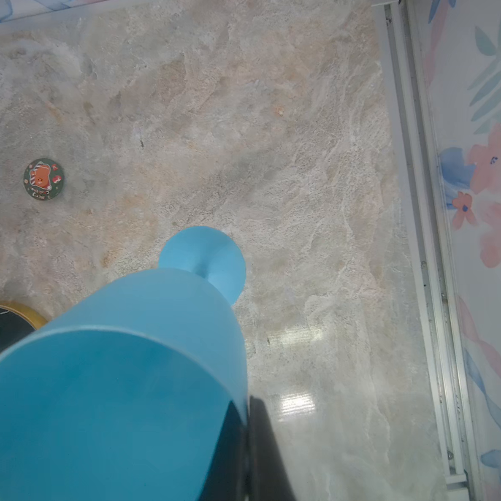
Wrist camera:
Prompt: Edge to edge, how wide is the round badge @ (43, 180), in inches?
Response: Approx. 2.0in.

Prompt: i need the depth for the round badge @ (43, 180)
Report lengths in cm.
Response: Approx. 35.5cm.

